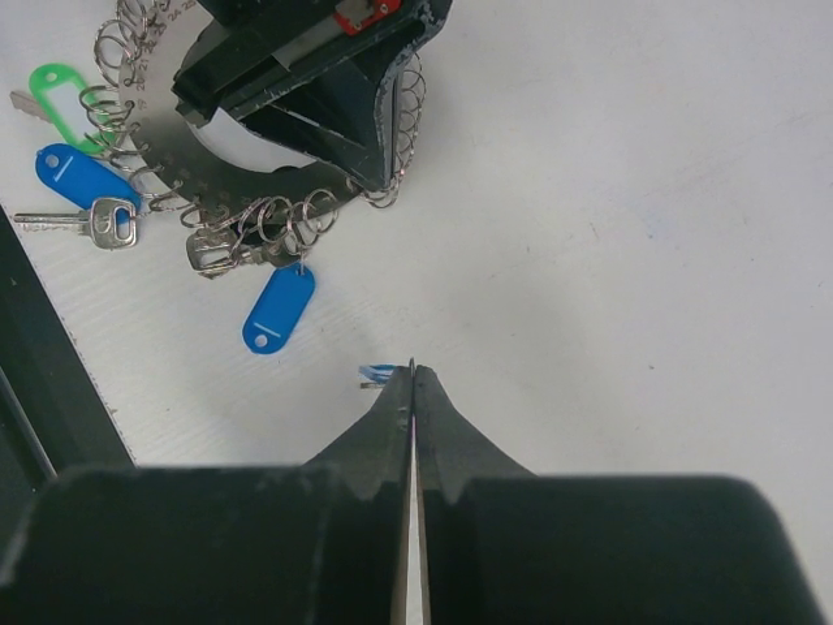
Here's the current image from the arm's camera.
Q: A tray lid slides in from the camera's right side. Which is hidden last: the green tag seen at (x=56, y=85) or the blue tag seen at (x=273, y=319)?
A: The green tag.
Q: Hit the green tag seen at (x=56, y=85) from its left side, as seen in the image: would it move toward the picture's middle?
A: Yes.
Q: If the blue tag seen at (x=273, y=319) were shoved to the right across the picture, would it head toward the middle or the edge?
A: The middle.
